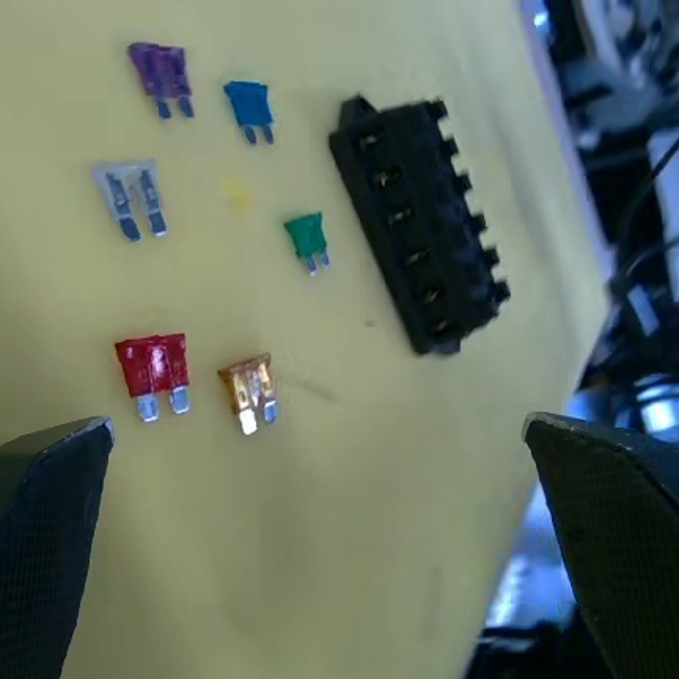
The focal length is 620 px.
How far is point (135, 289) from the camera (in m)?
0.145
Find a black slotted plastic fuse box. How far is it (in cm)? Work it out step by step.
Pixel: (393, 156)
Endpoints: (382, 111), (462, 338)
Span in the image = √((462 − 382)² + (338 − 111)²) = 241 px
True span ≈ 8.9 cm
Depth = focal length × true span ÷ span in the image = 620 × 8.9 ÷ 241 = 22.9 cm
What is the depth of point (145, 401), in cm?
13.7
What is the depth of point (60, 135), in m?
0.139
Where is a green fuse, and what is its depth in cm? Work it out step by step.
Pixel: (307, 228)
Endpoints: (302, 216), (318, 266)
Span in the image = √((318 − 302)² + (266 − 216)²) = 52 px
True span ≈ 1.7 cm
Depth = focal length × true span ÷ span in the image = 620 × 1.7 ÷ 52 = 20.3 cm
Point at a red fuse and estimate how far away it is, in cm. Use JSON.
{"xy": [153, 360], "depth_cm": 14.0}
